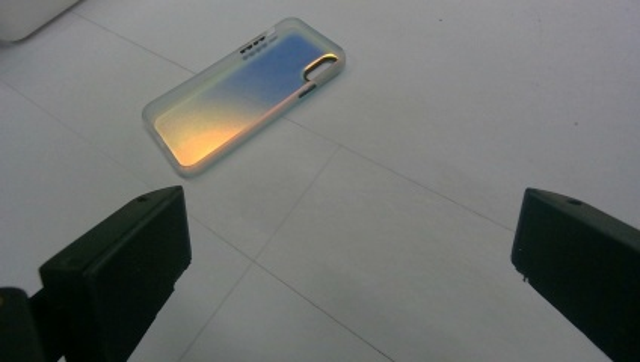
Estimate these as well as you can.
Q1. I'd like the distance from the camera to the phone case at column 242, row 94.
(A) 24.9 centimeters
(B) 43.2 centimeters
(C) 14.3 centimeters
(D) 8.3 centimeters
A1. A

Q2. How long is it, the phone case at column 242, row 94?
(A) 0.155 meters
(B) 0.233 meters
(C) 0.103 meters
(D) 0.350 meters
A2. A

